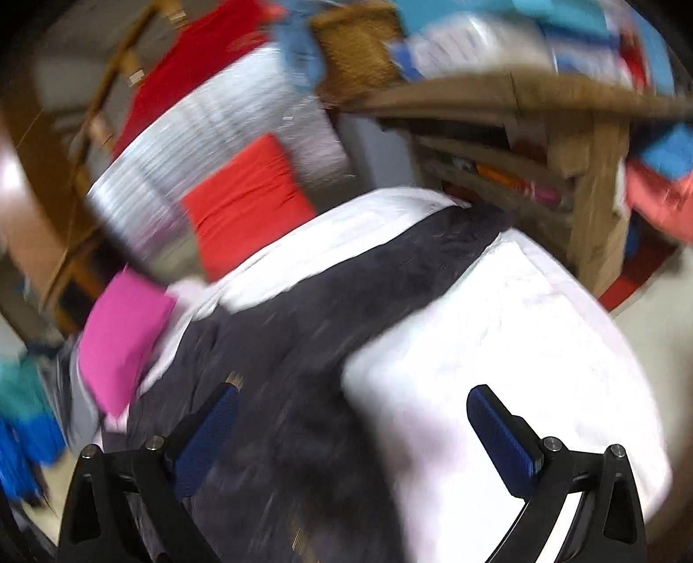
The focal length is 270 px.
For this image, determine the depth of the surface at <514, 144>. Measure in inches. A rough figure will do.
20 in.
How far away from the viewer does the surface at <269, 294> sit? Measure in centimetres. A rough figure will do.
51 cm.
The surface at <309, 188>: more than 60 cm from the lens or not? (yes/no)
Yes.
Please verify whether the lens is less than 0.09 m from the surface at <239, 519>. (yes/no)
No.
